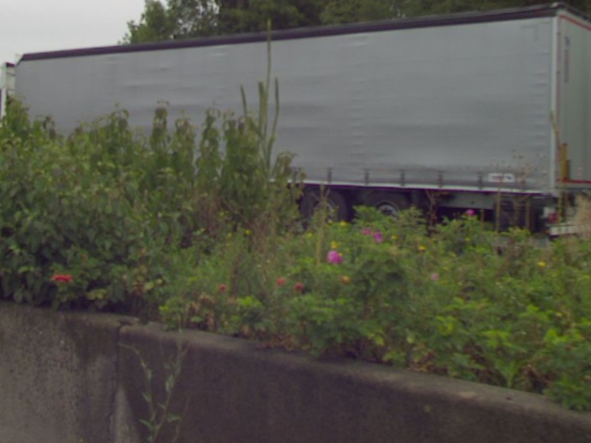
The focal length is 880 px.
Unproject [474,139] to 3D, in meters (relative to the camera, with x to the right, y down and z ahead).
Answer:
(2.93, -1.35, 15.08)

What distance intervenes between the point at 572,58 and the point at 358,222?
1135 cm

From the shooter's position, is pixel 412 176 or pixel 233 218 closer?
pixel 233 218

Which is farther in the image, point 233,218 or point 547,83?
point 547,83

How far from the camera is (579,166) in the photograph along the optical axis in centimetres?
1416

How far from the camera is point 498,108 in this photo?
14.8 metres

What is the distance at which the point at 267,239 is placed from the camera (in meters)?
5.15

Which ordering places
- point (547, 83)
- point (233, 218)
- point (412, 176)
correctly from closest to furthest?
point (233, 218)
point (547, 83)
point (412, 176)

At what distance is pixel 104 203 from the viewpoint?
11.4ft

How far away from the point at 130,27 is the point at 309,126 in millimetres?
32596

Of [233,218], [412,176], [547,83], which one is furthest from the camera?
[412,176]

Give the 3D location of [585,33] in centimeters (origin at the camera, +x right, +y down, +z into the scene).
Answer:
(441, -284, 1405)

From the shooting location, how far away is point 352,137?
16.3 m

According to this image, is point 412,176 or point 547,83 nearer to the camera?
point 547,83

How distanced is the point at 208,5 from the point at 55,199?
39.8 meters

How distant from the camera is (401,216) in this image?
4591 millimetres

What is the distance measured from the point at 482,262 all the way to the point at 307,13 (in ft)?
78.4

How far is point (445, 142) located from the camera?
15.3m

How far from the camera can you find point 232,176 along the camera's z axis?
17.0 feet

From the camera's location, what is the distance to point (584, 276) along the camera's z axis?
12976mm

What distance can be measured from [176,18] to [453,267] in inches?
1210

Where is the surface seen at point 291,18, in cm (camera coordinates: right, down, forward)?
(-15, -797, 3544)

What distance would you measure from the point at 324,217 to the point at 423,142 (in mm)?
11632
